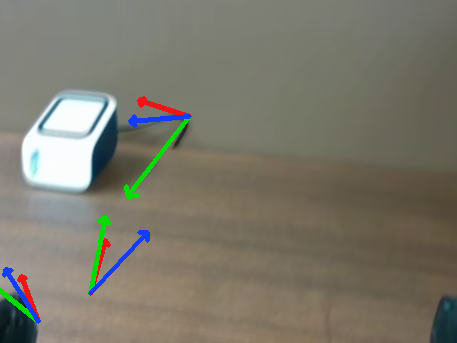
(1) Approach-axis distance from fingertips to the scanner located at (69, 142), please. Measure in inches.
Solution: 15.2 in
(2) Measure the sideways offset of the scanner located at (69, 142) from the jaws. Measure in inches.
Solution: 7.9 in left
